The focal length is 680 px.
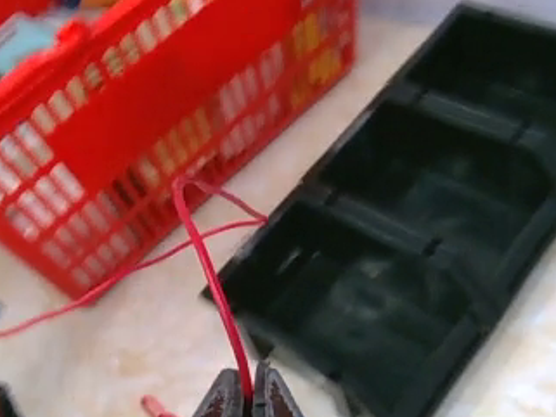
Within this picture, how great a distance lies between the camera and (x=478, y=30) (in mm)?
626

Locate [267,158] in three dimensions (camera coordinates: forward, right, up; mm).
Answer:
(678, -10, 47)

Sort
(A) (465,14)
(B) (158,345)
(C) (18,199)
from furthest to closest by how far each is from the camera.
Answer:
(A) (465,14) → (B) (158,345) → (C) (18,199)

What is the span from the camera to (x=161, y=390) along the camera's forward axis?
54.2cm

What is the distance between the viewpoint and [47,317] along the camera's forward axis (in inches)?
24.26

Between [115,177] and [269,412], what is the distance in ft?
1.494

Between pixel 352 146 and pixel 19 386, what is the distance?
0.354 m

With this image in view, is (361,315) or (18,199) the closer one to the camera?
(18,199)

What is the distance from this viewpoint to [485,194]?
578mm

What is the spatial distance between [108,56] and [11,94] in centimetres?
8.1

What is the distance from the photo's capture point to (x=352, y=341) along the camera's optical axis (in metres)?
0.527

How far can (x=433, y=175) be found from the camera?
603mm

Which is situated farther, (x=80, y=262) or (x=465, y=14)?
(x=465, y=14)

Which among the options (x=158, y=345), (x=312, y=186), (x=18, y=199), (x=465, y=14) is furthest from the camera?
(x=465, y=14)

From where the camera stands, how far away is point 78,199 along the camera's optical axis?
1.735 feet

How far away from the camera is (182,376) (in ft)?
1.792

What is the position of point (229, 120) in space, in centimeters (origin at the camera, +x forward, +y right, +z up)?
(61.7, -4.3, 7.7)

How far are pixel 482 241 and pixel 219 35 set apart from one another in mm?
267

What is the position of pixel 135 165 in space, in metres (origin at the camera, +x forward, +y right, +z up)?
(0.555, -0.115, 0.034)

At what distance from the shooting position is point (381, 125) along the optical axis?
58.2cm

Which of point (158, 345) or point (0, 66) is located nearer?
point (158, 345)

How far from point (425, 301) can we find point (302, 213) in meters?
0.117

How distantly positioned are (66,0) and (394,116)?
0.365 m
